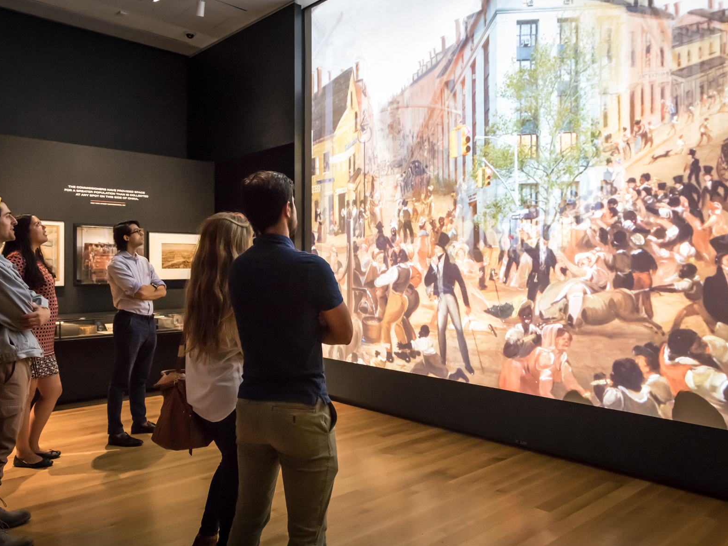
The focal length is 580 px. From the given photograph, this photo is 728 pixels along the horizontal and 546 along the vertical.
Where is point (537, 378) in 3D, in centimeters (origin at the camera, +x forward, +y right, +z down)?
(438, 131, 79)

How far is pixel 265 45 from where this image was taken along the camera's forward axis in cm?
684

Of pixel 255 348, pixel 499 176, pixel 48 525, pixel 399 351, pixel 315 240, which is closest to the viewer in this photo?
pixel 255 348

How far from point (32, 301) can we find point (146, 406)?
3217 mm

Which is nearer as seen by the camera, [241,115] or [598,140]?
[598,140]

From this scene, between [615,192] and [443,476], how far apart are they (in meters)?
2.23

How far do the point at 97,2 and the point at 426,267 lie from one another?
4823 millimetres

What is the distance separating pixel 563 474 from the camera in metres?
3.93

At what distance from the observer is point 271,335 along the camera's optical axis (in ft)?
5.49

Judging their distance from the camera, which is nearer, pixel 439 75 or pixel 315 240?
pixel 439 75

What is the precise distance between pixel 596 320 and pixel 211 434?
278 cm

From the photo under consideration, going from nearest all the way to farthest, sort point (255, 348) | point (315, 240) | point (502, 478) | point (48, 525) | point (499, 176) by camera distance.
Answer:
point (255, 348), point (48, 525), point (502, 478), point (499, 176), point (315, 240)

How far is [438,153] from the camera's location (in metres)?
5.10

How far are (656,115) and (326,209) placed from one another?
11.4ft

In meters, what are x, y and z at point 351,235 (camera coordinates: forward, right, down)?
(6.02, -0.13, -0.39)

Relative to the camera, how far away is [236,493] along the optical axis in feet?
7.65

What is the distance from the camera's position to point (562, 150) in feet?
13.7

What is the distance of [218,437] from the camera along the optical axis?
2.32 meters

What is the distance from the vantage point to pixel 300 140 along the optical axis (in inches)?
259

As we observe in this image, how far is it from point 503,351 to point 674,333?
1293 mm

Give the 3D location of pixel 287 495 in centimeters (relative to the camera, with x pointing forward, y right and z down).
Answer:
(171, -22, 65)

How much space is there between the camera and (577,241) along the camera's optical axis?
408cm

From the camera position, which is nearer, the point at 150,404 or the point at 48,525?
the point at 48,525
